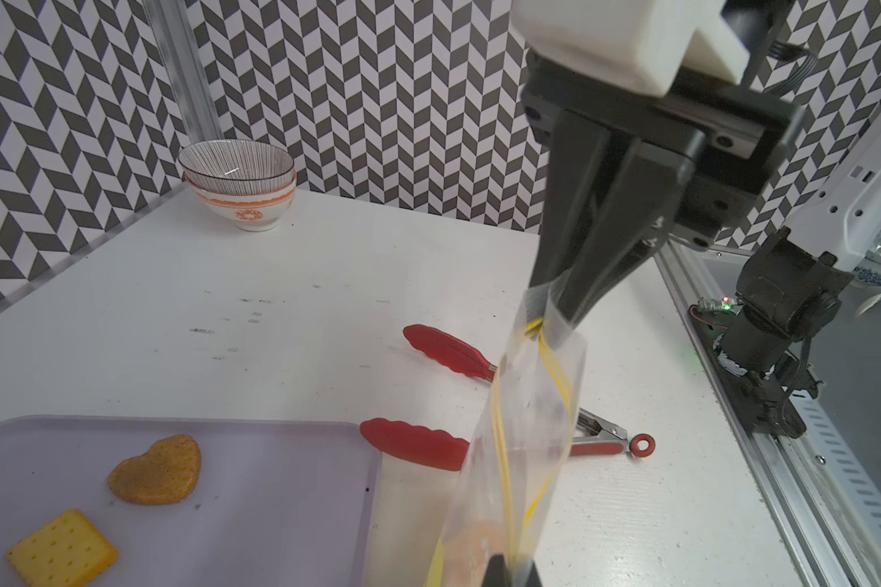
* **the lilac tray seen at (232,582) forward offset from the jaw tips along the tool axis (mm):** 82
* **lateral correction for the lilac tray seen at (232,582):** left
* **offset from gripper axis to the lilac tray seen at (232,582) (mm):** 154 left and 141 down
